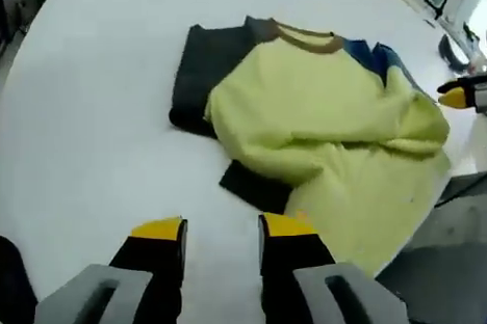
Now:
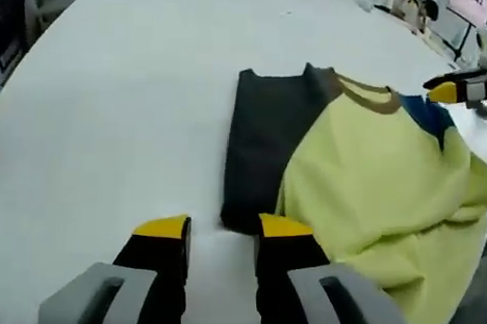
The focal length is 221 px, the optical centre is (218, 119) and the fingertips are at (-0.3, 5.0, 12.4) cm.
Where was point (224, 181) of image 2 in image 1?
[171, 99]
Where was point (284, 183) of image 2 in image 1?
[213, 97]
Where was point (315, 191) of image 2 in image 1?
[236, 104]
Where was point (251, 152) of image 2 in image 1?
[187, 76]
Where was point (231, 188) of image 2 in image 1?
[175, 102]
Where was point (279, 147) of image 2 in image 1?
[211, 75]
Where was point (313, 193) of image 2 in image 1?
[234, 105]
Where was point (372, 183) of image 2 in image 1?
[295, 102]
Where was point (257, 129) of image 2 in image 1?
[196, 63]
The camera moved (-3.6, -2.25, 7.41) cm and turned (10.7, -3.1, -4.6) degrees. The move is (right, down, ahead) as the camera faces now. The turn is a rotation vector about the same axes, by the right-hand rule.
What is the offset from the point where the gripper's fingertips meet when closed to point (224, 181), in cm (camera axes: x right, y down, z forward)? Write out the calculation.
In image 1: (171, 99)
Lens distortion: small
Without the rotation = (171, 99) rotated by (-10.7, 3.1, 4.6) degrees = (184, 137)
Parallax in y = 137 - 181 = -44 px
Pixels from centre = 137 - 119 = 18 px
Depth = (focal length × move down - pixels from centre × move ahead) / parallax = (221 × (-2.25) - 18 × 7.41) / (-44) = (-497.25 - 133.38) / (-44) = -630.63 / (-44) = 14.3 cm
Right of the camera = (x - centre x) × depth / focal length = (224 - 218) × 14.3 / 221 = 0.4 cm
Down from the camera = (y - centre y) × depth / focal length = (181 - 119) × 14.3 / 221 = 4.0 cm
Offset = (right, down, depth) - fingertips = (0.4, 4.0, 14.3) - (-0.3, 5.0, 12.4) = (0.7, -1.0, 1.9) cm
Is that point where the fingertips would close? no
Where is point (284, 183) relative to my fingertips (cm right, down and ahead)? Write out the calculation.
In image 1: (213, 97)
Lens distortion: small
Without the rotation = (213, 97) rotated by (-10.7, 3.1, 4.6) degrees = (225, 139)
Parallax in x = 225 - 284 = -59 px
Pixels from centre = 225 - 218 = 7 px
Depth = (focal length × move right - pixels from centre × move ahead) / parallax = (221 × (-3.6) - 7 × 7.41) / (-59) = (-795.6 - 51.87) / (-59) = -847.47 / (-59) = 14.4 cm
Right of the camera ≈ 4.6 cm
Down from the camera ≈ 4.5 cm
Offset = (right, down, depth) - fingertips = (4.6, 4.5, 14.4) - (-0.3, 5.0, 12.4) = (4.9, -0.5, 2.0) cm
Is that point where the fingertips would close? no
